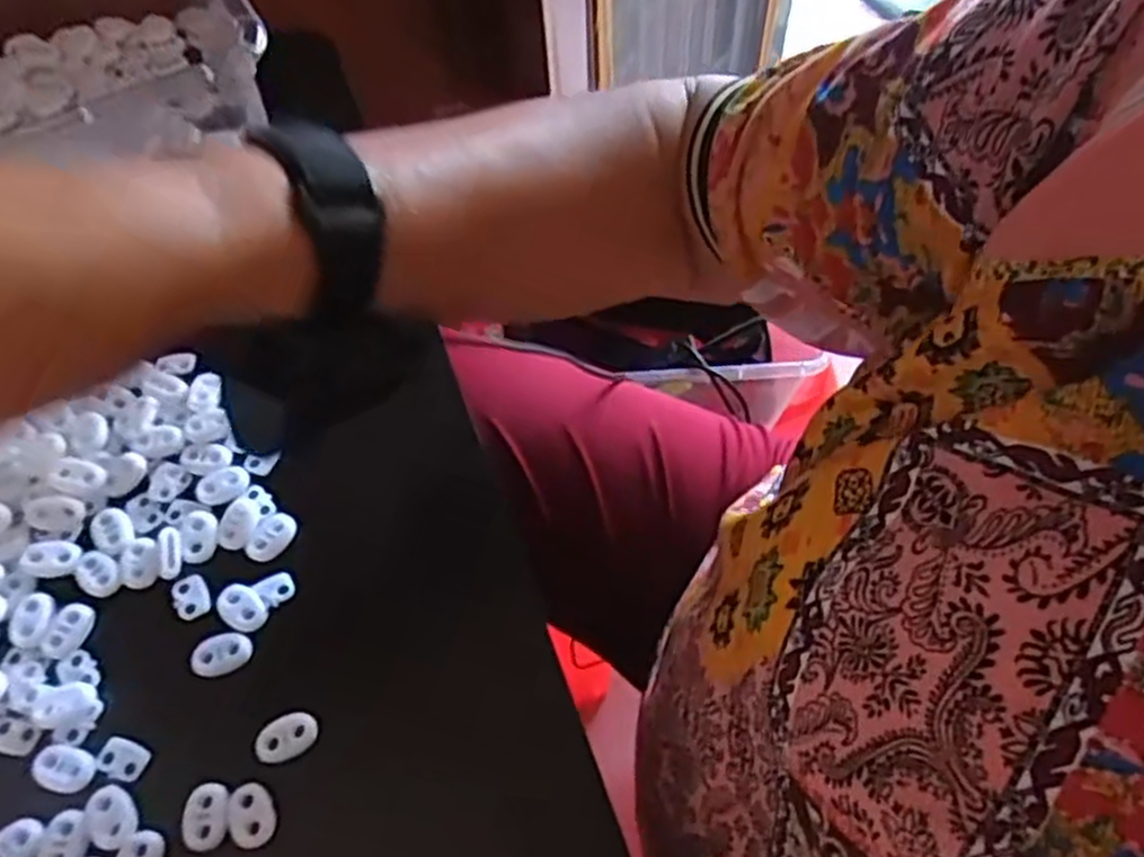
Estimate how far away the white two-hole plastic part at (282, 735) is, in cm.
32.9
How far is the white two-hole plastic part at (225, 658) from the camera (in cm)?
34.5
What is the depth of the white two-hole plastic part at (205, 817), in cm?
31.5
